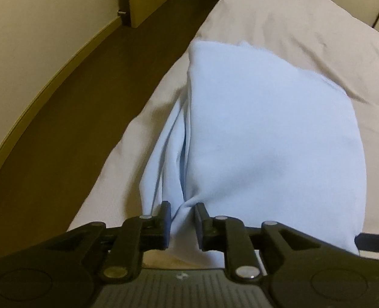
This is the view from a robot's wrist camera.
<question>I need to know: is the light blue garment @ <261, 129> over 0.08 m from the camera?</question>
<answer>yep</answer>
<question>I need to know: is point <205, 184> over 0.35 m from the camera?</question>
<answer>nope</answer>
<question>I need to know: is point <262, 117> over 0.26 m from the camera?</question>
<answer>nope</answer>
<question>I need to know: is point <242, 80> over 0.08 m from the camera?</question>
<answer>yep</answer>
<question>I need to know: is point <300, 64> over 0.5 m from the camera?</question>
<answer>nope</answer>
